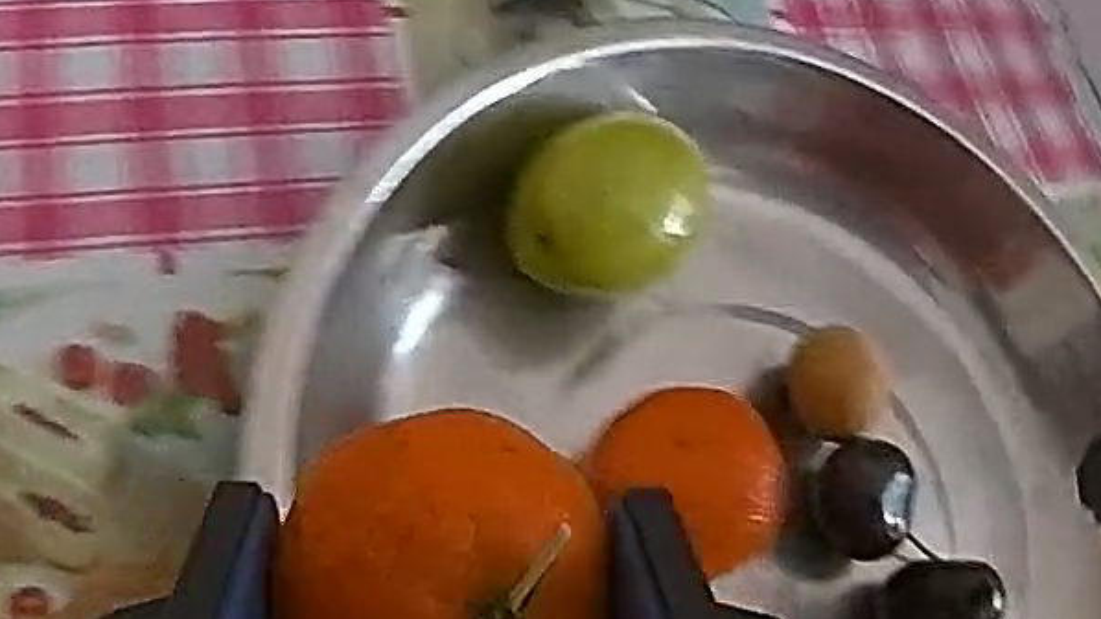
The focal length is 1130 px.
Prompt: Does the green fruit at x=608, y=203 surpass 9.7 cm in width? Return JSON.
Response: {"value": false}

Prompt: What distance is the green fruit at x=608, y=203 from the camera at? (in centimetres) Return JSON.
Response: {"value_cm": 23.6}

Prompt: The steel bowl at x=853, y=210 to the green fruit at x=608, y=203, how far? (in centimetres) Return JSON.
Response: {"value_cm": 9.1}

